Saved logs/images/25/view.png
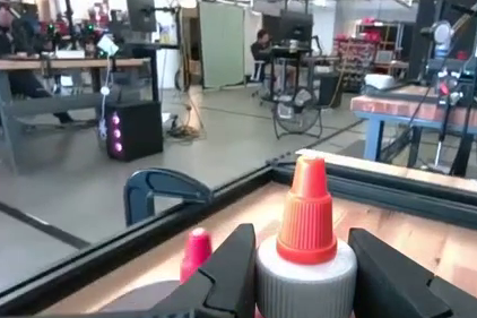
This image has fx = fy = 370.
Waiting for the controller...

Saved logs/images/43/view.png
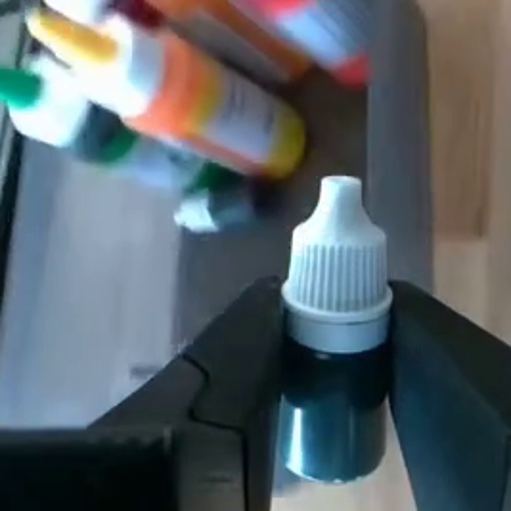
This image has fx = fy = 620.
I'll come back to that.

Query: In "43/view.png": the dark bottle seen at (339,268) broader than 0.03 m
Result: no
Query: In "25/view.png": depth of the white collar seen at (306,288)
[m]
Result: 0.085
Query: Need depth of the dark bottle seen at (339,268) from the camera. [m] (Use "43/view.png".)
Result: 0.090
